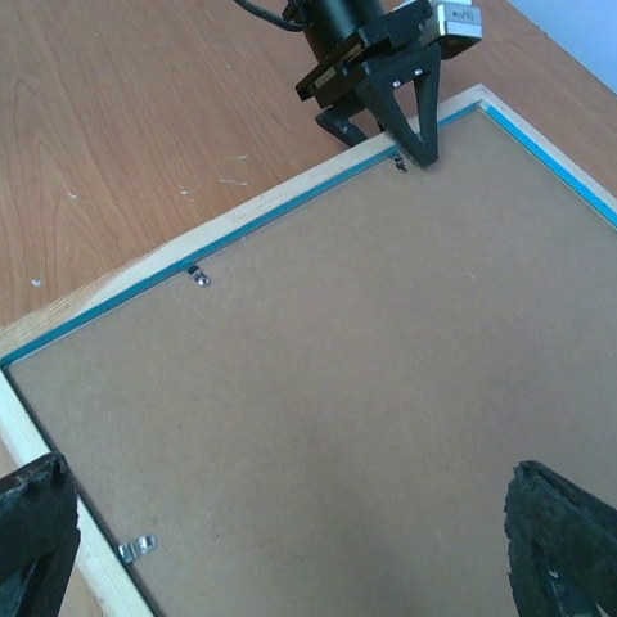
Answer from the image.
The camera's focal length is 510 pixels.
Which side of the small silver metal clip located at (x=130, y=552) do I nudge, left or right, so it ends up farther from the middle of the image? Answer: Right
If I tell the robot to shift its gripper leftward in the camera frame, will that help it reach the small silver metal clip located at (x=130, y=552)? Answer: Yes
